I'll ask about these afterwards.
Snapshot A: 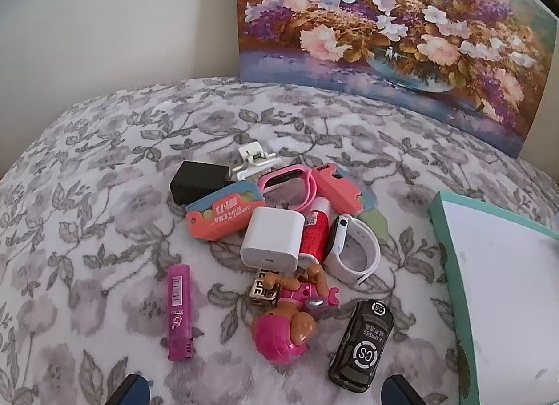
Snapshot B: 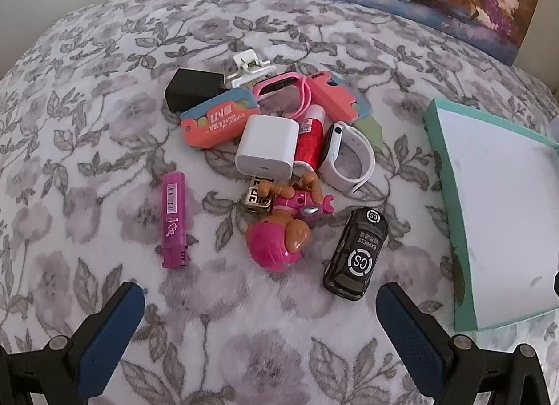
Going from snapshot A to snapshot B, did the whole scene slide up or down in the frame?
up
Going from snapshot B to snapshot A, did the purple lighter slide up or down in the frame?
down
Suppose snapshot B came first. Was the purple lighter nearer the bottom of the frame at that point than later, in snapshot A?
no
